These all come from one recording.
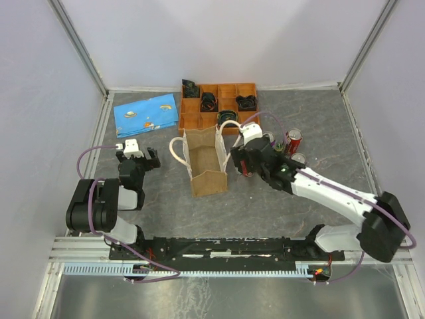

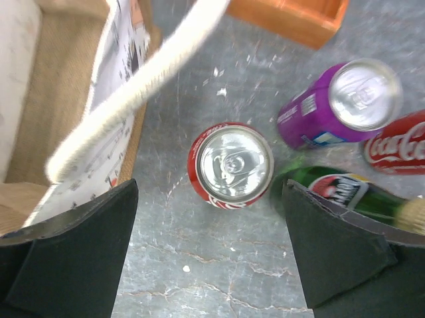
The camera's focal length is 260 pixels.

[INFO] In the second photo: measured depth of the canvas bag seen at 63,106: 28.1cm.
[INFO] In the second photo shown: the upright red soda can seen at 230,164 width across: 6.1cm.
